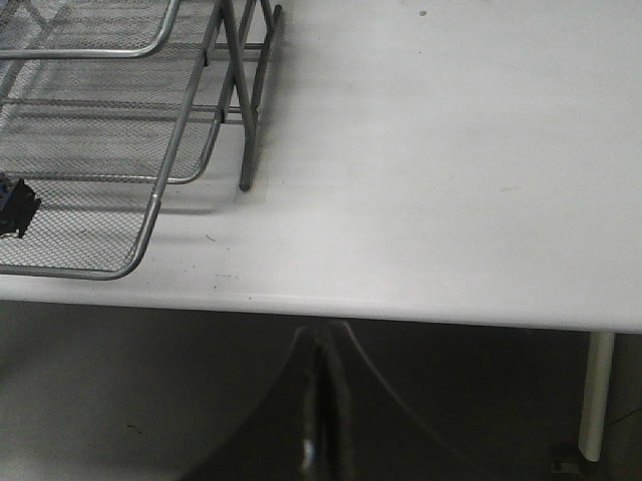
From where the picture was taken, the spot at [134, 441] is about 1.033 m away.
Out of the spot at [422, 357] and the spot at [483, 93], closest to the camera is the spot at [483, 93].
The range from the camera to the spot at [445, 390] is 1.017 m.
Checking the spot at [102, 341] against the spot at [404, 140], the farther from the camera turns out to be the spot at [102, 341].
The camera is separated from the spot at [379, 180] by 0.461 m.
